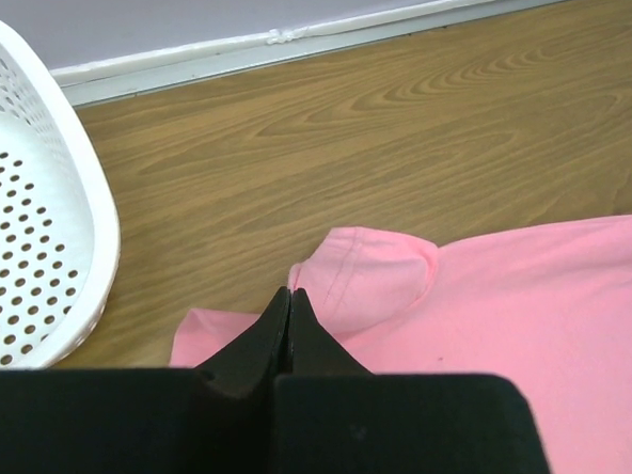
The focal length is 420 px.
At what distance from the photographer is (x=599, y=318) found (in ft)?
1.11

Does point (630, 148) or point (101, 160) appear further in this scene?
point (630, 148)

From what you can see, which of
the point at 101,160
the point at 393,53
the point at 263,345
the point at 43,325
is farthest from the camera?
the point at 393,53

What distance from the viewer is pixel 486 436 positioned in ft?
0.10

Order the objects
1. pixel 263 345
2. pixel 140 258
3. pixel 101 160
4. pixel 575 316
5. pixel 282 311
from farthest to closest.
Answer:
pixel 575 316
pixel 101 160
pixel 140 258
pixel 282 311
pixel 263 345

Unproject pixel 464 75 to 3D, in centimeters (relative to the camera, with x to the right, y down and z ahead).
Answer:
(14.9, -16.2, 42.1)

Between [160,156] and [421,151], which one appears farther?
[421,151]

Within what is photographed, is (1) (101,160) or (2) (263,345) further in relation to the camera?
(1) (101,160)

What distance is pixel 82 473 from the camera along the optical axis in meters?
0.03

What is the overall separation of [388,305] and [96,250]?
0.636 feet

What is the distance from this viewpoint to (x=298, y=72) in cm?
38.2

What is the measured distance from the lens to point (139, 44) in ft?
1.17

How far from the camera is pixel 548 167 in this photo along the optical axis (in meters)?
0.40

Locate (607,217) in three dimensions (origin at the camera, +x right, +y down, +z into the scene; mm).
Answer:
(266, -18, 381)

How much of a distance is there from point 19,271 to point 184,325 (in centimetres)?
11.2

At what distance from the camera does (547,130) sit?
0.41 metres

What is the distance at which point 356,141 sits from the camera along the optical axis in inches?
14.35

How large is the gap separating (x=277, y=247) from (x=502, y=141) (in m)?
0.24

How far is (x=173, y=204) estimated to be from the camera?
31.1 centimetres

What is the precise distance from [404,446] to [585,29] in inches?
23.83

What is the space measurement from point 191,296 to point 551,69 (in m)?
0.43

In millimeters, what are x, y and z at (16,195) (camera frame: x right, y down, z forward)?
(-209, -29, 286)

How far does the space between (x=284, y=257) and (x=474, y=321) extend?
152 mm
